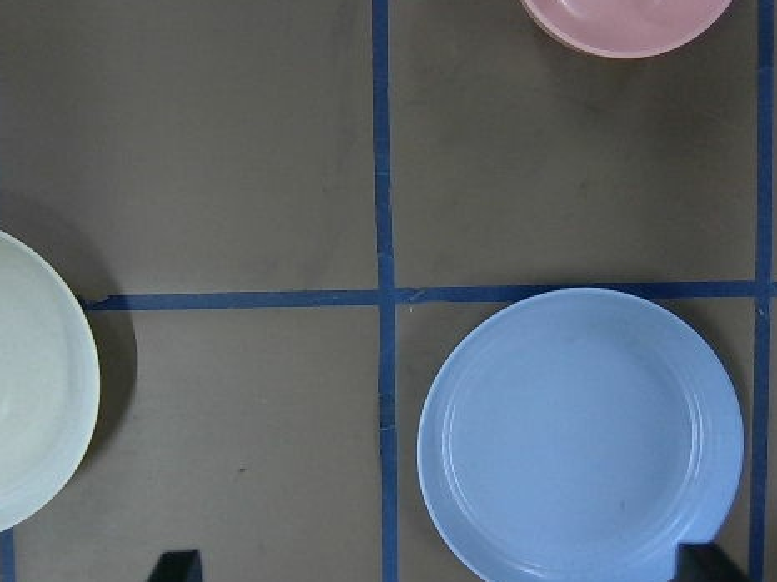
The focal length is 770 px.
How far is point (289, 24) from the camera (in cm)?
47.7
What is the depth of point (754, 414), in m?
0.496
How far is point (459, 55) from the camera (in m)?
0.479
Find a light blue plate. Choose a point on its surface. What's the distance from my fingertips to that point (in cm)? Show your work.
Where the fingertips would meet: pixel (435, 569), depth: about 16.0 cm
Light blue plate: pixel (582, 427), depth: about 49.1 cm
Forward = object depth - fingertip depth = 49.1 - 16.0 = 33.1 cm
Right of the fingertips: about 11.6 cm
Down from the fingertips: about 3.4 cm
Straight-line distance = sqrt(forward^2 + right^2 + down^2) = sqrt(33.1^2 + 11.6^2 + 3.4^2) = 35.2 cm
